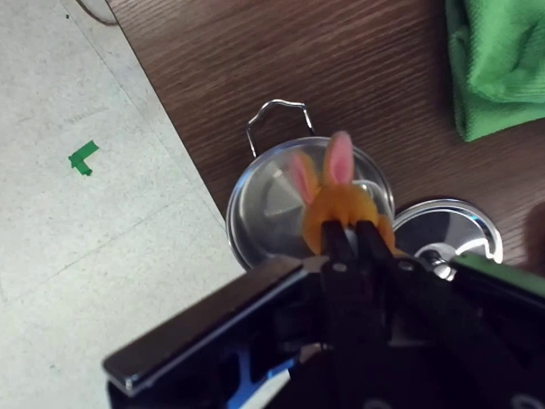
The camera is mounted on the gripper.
point (257, 48) vs the toy at (337, 201) nearer camera: the toy at (337, 201)
closer to camera (point (218, 230) vs point (260, 115)): point (260, 115)
nearer item, point (113, 216) vs point (233, 92): point (233, 92)
